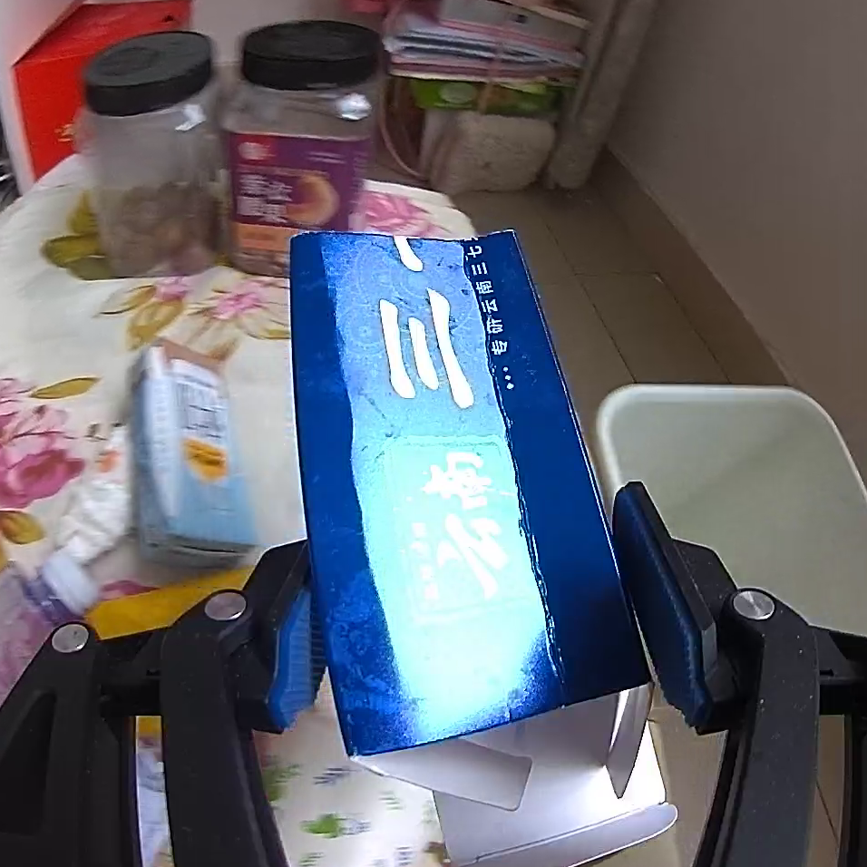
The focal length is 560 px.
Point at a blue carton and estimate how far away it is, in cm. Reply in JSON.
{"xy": [468, 589], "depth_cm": 8.9}
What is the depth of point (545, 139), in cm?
92.4
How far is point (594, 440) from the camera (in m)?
0.348
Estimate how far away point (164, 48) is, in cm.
27.5
